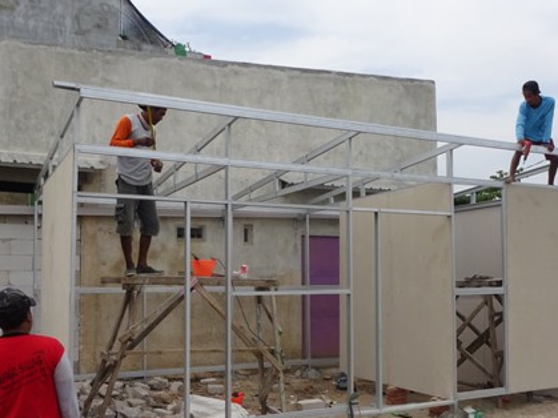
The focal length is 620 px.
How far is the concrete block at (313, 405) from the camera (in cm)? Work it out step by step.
Edges: (296, 405), (326, 402)
Physical size ≈ 32.1 cm
Size in the image = √((326 − 296)² + (405 − 402)²) = 30 px
Depth = focal length × physical size ÷ size in the image = 620 × 32.1 ÷ 30 = 663.4 cm
